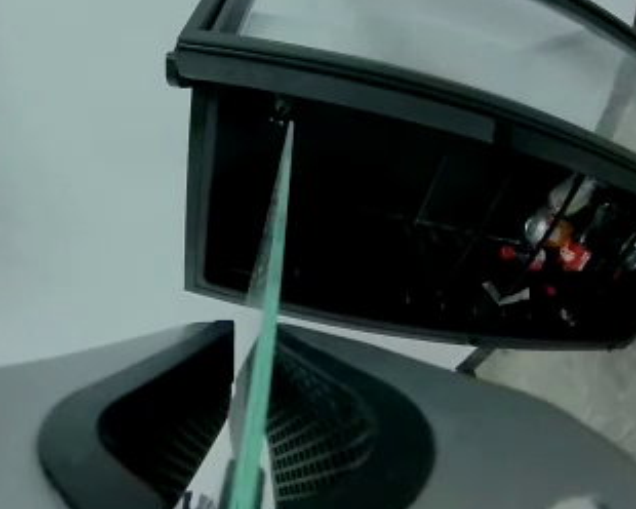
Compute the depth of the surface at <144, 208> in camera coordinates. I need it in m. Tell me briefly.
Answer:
Seen from the camera, the surface at <144, 208> lies at a depth of 0.819 m.
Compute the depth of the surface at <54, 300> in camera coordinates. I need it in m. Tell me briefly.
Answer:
Seen from the camera, the surface at <54, 300> lies at a depth of 0.938 m.
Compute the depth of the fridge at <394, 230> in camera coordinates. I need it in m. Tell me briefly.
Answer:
Seen from the camera, the fridge at <394, 230> lies at a depth of 0.711 m.
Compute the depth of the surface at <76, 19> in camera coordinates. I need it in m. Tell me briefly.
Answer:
Seen from the camera, the surface at <76, 19> lies at a depth of 0.442 m.
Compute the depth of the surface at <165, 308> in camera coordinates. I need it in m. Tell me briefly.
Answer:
Seen from the camera, the surface at <165, 308> lies at a depth of 1.071 m.
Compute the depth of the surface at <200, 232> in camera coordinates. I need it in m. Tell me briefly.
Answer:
Seen from the camera, the surface at <200, 232> lies at a depth of 0.402 m.
